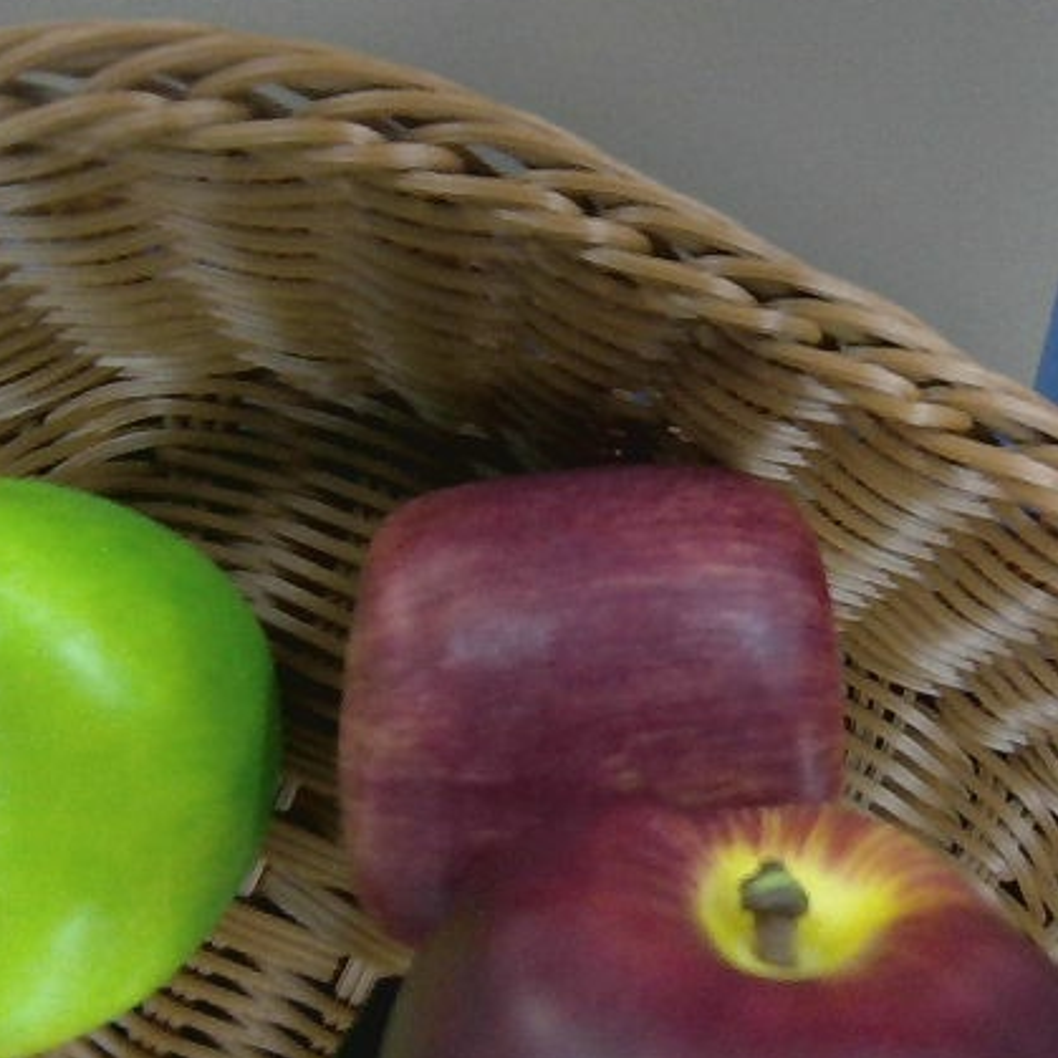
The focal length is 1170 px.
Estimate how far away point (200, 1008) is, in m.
0.219
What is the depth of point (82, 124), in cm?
14.9
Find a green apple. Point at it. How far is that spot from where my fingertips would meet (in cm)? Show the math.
Where the fingertips would meet: pixel (707, 1011), depth ~ 16.0 cm
Green apple: pixel (46, 703), depth ~ 14.2 cm
Ahead = object depth - fingertip depth = 14.2 - 16.0 = -1.8 cm
Right of the fingertips ~ -8.1 cm
Down from the fingertips ~ -4.4 cm
Straight-line distance = sqrt(ahead**2 + right**2 + down**2) = sqrt((-1.8)**2 + (-8.1)**2 + (-4.4)**2) = 9.4 cm
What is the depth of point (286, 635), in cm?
21.2
